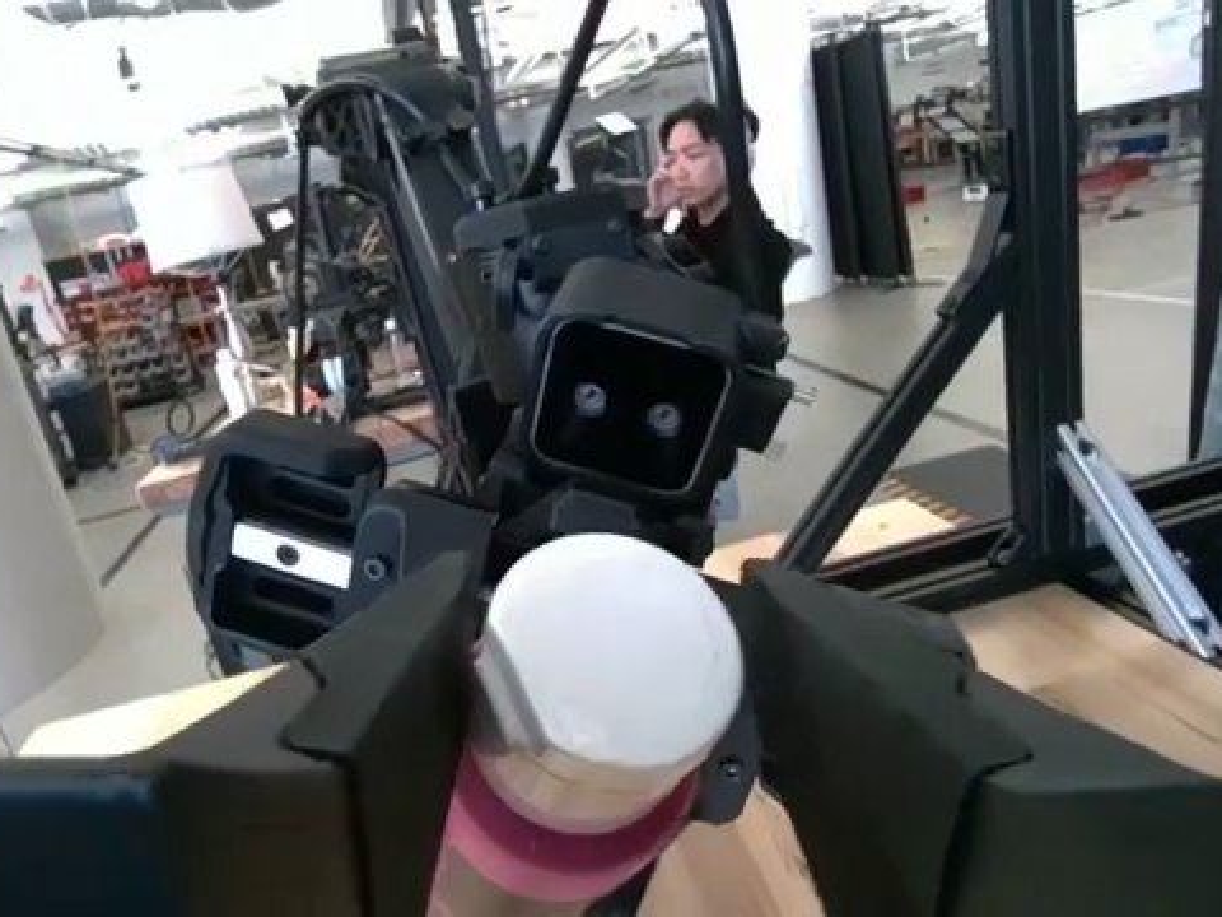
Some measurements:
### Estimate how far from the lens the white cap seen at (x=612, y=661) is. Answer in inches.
3.4

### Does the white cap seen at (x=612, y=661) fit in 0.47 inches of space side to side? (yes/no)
No.

